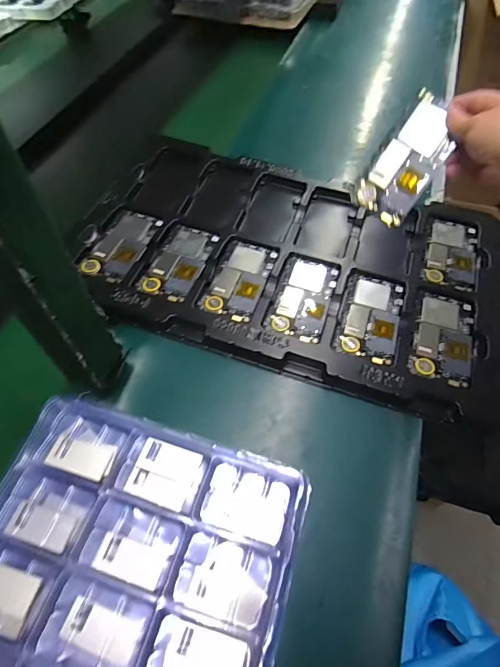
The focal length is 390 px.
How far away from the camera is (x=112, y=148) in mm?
893

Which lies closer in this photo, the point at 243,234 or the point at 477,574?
the point at 243,234

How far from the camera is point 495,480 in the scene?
52.9 cm

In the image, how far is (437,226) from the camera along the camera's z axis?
1.846 feet

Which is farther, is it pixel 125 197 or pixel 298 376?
pixel 125 197

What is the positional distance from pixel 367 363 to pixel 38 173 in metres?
0.75

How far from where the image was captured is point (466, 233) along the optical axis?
55.8cm

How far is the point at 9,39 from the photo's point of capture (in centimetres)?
95.0

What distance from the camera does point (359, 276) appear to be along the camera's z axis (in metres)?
0.51

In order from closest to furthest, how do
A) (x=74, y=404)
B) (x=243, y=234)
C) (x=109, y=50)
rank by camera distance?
(x=74, y=404), (x=243, y=234), (x=109, y=50)

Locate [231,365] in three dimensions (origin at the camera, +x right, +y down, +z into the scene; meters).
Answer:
(-0.021, 0.038, 0.457)

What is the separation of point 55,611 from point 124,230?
1.412 feet

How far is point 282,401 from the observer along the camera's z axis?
17.93 inches

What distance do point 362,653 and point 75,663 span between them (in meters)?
0.21

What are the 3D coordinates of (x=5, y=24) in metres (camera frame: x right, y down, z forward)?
(-0.583, -0.736, 0.936)

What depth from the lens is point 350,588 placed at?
32.4 cm

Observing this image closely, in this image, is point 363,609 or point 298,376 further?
point 298,376

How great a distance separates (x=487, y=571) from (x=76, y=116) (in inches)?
57.01

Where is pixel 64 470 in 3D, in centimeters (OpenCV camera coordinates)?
(-13.2, 9.8, 28.0)

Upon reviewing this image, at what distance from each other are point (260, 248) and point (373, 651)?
43.0 centimetres

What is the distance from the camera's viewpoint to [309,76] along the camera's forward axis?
0.82m

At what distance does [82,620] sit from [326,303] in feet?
1.24

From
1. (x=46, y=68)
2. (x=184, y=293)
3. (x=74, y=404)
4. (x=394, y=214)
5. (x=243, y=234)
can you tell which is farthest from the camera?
(x=46, y=68)
